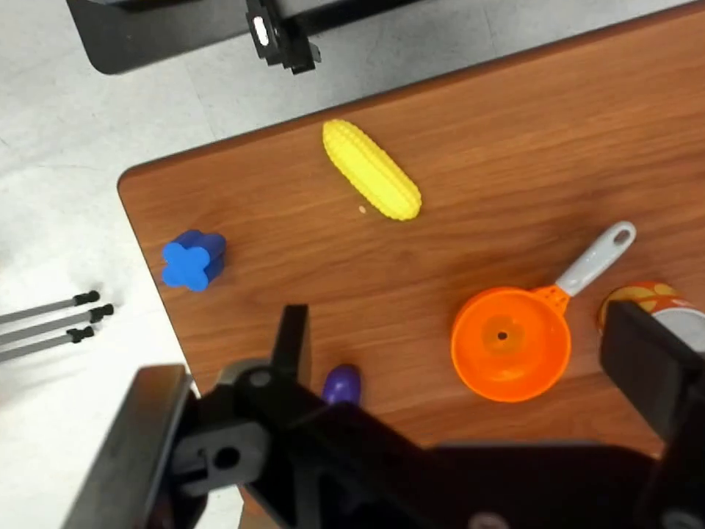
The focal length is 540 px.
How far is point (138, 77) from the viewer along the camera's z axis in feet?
3.942

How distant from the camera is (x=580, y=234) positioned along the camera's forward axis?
0.408 metres

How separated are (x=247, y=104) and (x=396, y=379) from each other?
890 mm

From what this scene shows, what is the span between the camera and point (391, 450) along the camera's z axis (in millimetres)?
85

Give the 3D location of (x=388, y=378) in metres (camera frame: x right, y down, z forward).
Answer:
(0.031, 0.099, 0.468)

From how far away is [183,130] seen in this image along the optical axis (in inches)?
48.21

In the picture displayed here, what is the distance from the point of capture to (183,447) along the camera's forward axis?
4.00 inches

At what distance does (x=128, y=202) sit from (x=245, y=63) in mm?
811

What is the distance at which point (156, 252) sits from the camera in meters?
0.456

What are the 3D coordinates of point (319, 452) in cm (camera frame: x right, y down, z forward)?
(-0.5, 3.1, 8.8)

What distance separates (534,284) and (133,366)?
128.0 centimetres

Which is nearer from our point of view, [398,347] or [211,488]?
[211,488]

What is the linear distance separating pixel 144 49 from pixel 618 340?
444 mm

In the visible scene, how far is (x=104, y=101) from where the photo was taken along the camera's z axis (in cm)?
122.9

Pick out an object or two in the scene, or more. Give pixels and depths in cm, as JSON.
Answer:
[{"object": "orange pan", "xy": [511, 348], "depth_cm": 43.8}]

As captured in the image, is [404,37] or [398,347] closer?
[398,347]

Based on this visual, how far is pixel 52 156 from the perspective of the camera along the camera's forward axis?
4.221 feet

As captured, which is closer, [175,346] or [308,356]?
[308,356]
